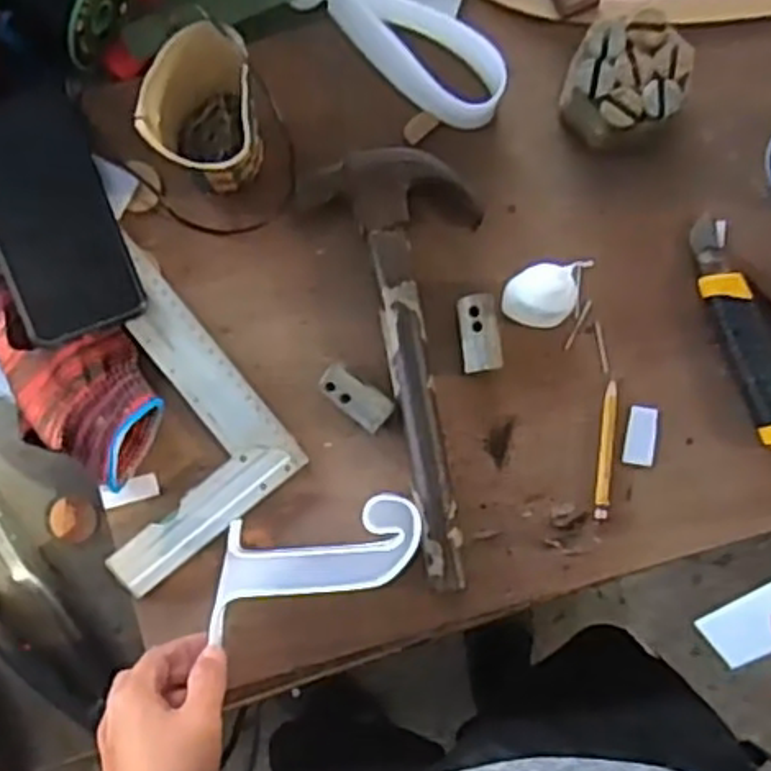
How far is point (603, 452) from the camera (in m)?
0.624
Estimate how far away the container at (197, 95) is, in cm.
57.7
